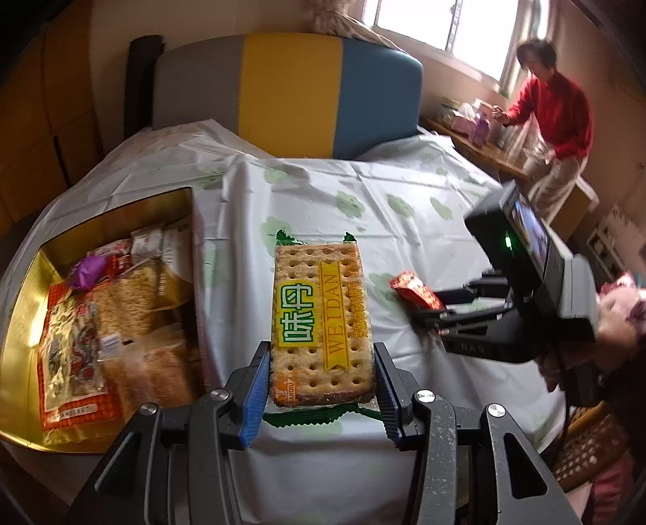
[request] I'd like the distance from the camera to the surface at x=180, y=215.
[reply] 276 mm
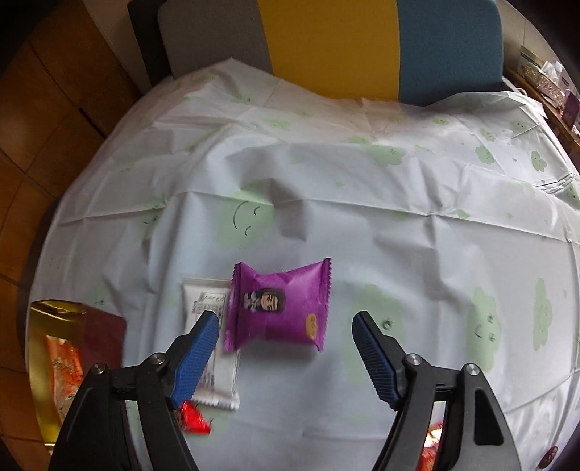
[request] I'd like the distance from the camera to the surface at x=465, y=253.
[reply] 131 mm
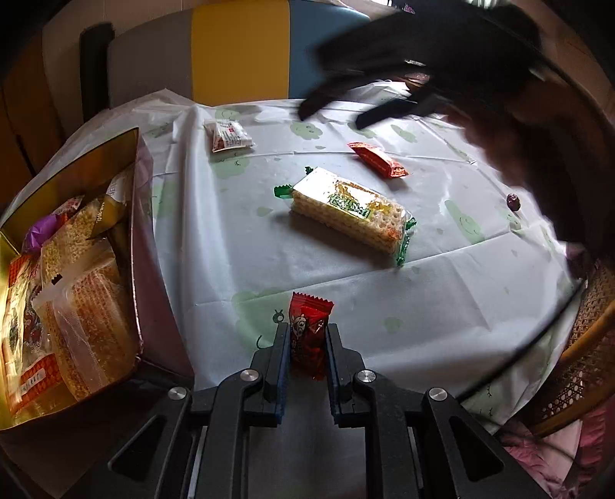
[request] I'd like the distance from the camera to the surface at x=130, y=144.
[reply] 191 mm
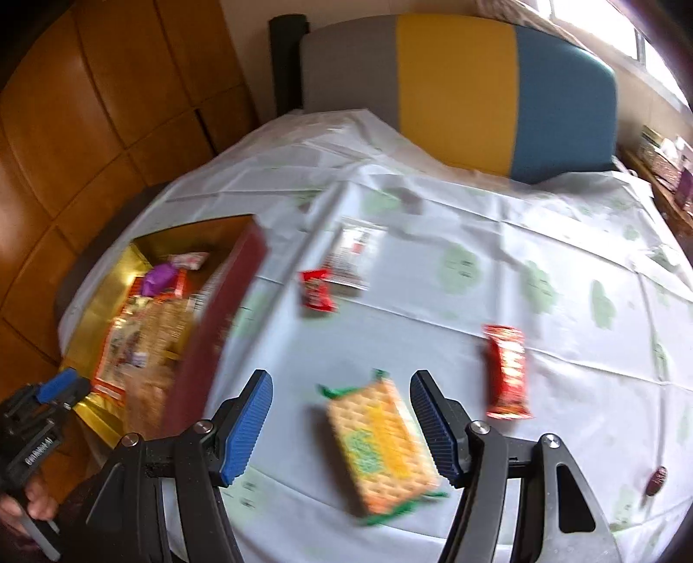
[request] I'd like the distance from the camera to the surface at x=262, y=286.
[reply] 273 mm
